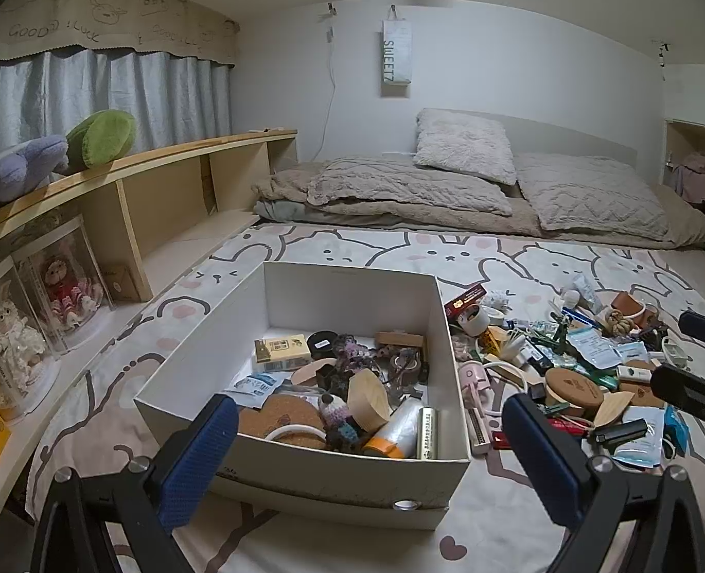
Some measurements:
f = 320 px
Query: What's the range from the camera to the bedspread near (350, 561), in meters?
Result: The bedspread near (350, 561) sits about 0.192 meters away.
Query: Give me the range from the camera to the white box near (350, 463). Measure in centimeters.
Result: Roughly 18.0 centimeters.
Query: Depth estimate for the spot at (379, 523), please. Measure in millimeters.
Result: Its depth is about 217 millimeters.
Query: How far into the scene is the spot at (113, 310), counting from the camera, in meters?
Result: 0.500 meters.
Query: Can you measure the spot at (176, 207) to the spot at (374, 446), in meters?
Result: My estimate is 0.991 meters.
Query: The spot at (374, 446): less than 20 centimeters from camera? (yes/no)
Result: No
